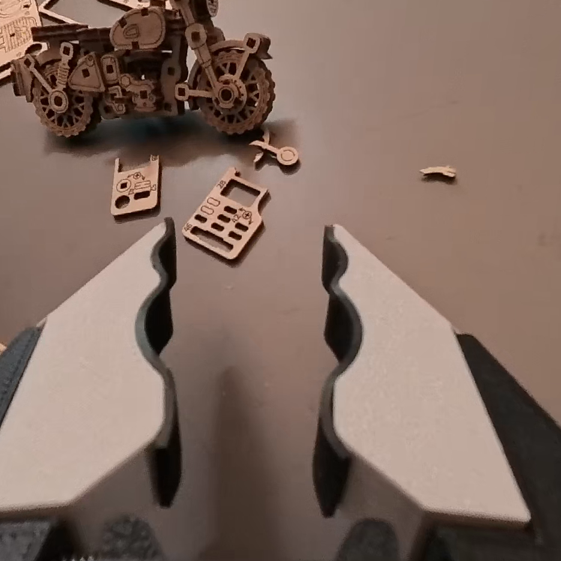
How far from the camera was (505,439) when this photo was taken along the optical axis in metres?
0.07

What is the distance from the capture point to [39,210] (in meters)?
0.22

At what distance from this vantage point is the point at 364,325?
0.10 m

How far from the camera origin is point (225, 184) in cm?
20.2

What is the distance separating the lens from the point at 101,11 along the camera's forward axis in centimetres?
27.7

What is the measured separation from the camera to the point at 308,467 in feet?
0.50

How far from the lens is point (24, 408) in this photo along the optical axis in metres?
0.07
